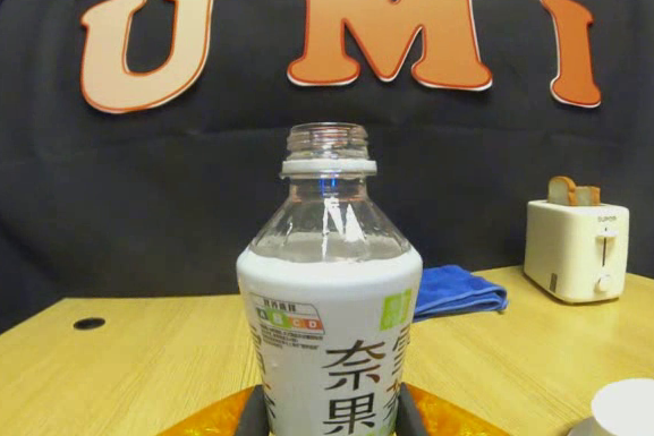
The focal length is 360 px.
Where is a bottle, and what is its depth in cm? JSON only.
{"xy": [331, 265], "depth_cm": 9.1}
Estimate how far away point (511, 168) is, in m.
0.64
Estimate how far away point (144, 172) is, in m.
0.55
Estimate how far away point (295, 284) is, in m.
0.09
